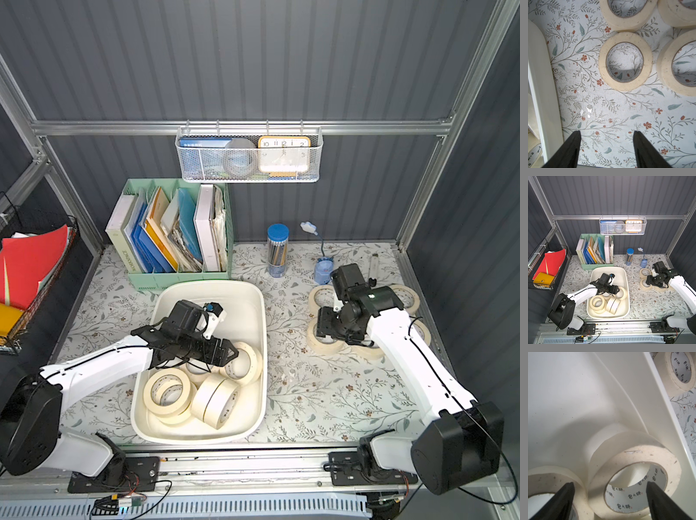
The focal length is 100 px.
Prompt: I'm teleoperating. How do I nudge the gripper in its own frame to get to the tape roll at column 634, row 459 (inches)? Digits only. Use signs: + is right and down and forward.
Response: 1.0, -0.8, 0.5

